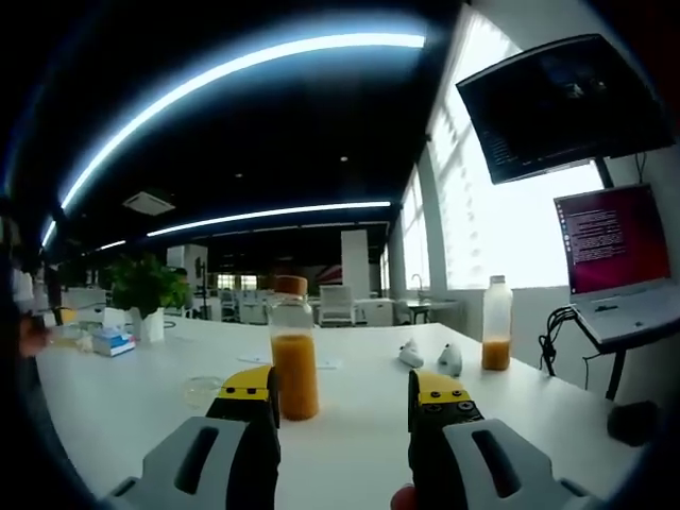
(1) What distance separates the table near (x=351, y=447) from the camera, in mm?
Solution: approx. 207 millimetres
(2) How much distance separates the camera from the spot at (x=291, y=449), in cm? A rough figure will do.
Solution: approx. 20 centimetres
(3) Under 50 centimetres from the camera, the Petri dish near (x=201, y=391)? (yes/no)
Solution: yes
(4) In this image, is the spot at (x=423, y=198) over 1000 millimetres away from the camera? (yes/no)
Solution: yes
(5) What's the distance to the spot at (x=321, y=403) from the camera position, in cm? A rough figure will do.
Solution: approx. 34 centimetres
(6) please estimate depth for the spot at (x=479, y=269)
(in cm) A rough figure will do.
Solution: approx. 140 centimetres
